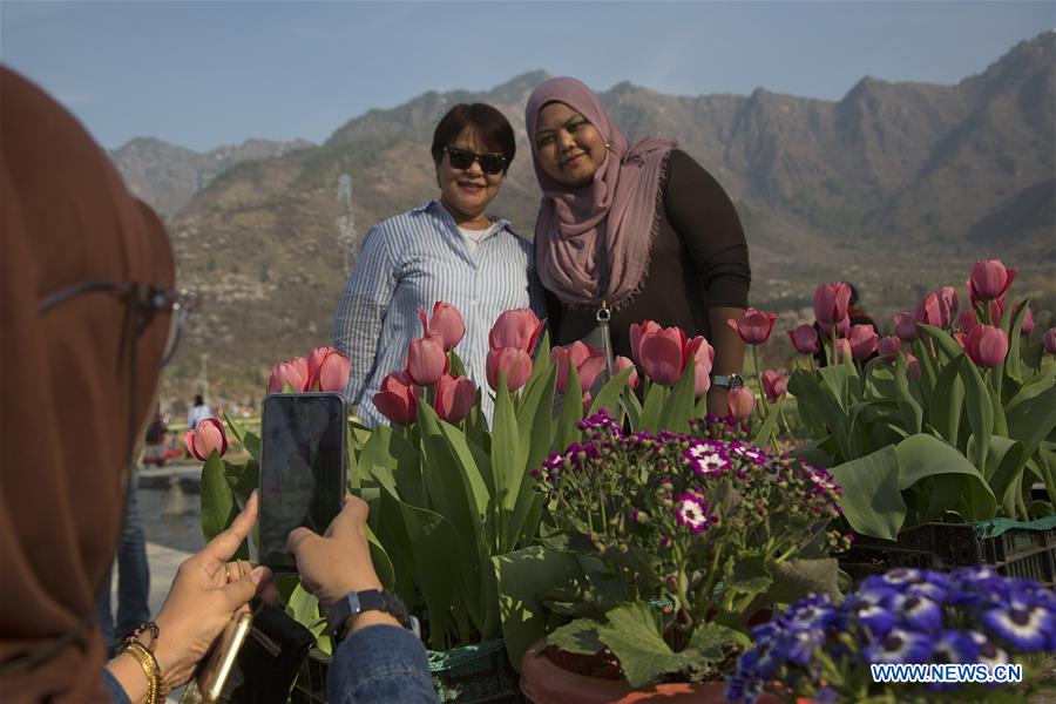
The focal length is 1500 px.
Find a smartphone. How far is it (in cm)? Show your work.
Location: (298, 469)
Edge pixels: (279, 573), (312, 394)
Apparent span = sqrt((312 - 279)^2 + (573 - 394)^2) = 182 px
True span: about 17.6 cm
Depth = focal length * true span / apparent span = 1500 * 17.6 / 182 = 145.1 cm
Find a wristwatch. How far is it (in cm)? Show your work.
Location: (361, 606)
Edge pixels: (326, 616), (403, 603)
Apparent span = sqrt((403 - 326)^2 + (616 - 603)^2) = 78 px
True span: about 6.8 cm
Depth = focal length * true span / apparent span = 1500 * 6.8 / 78 = 130.8 cm
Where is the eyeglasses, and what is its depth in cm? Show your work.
Location: (140, 305)
Edge pixels: (42, 298), (187, 317)
Apparent span = sqrt((187 - 42)^2 + (317 - 298)^2) = 146 px
True span: about 11.2 cm
Depth = focal length * true span / apparent span = 1500 * 11.2 / 146 = 115.1 cm
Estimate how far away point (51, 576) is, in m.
1.123
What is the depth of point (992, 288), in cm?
203.9
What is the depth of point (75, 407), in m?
1.115
